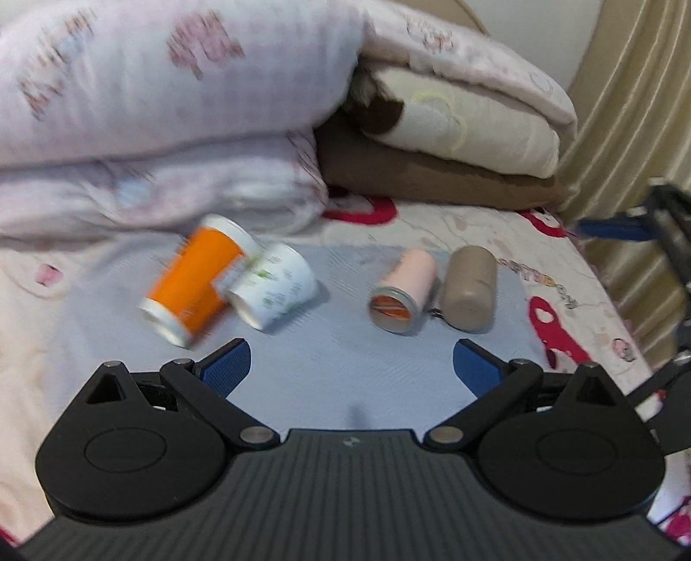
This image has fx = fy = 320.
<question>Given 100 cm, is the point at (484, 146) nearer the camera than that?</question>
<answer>yes</answer>
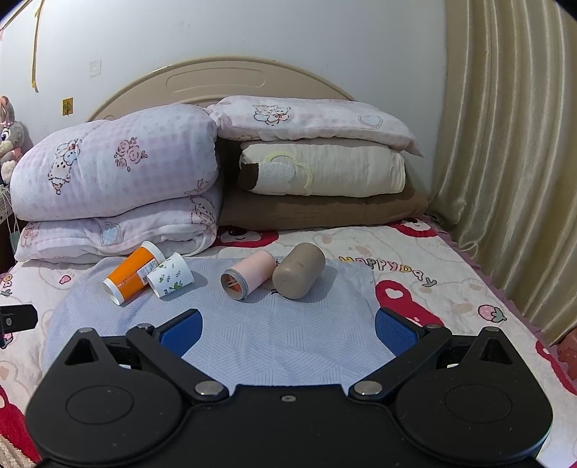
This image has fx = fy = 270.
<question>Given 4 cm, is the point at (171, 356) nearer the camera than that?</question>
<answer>no</answer>
